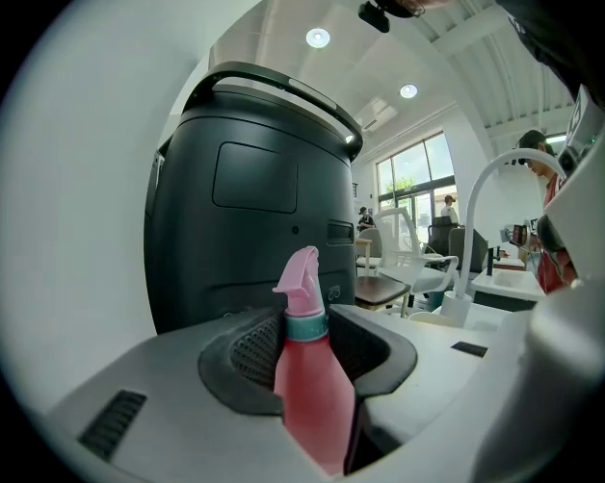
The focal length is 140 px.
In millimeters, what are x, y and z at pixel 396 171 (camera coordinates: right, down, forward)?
(3869, -2885, 5024)

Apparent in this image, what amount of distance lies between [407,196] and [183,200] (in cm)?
637.8

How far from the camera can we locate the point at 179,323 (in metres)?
0.195

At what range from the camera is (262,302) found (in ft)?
0.864

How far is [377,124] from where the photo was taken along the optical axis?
4.322 meters

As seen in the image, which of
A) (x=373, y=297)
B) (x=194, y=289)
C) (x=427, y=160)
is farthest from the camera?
(x=427, y=160)

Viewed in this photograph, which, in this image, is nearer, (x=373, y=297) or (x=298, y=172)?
(x=298, y=172)

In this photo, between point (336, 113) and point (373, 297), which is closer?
point (336, 113)

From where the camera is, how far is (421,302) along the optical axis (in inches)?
40.39

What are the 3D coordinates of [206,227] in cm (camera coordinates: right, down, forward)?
(-15.8, -2.3, 21.5)

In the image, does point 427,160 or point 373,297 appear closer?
point 373,297

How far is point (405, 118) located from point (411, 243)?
18.888ft

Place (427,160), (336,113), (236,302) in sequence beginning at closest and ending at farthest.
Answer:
(236,302)
(336,113)
(427,160)

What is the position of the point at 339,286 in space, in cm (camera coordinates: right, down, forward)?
(10.1, 12.2, 38.0)

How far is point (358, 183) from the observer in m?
6.472

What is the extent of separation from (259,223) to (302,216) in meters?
0.093

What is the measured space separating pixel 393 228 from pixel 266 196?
38.68 inches

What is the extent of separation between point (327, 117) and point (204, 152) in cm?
31.0

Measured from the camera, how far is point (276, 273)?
0.915 feet

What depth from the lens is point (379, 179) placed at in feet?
19.284

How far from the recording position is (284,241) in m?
0.286

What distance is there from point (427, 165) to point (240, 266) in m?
6.292

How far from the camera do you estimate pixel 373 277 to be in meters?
0.974
